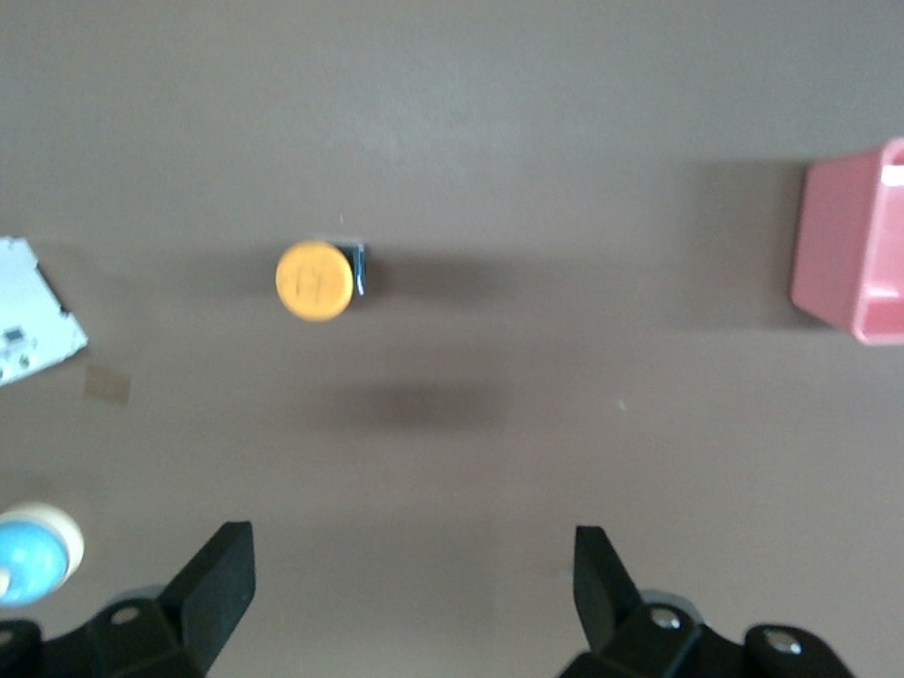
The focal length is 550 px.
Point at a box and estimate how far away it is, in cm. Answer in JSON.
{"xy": [855, 254], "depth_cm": 30.3}
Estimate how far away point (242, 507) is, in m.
0.392
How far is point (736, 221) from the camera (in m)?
0.358
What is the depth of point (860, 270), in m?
0.299
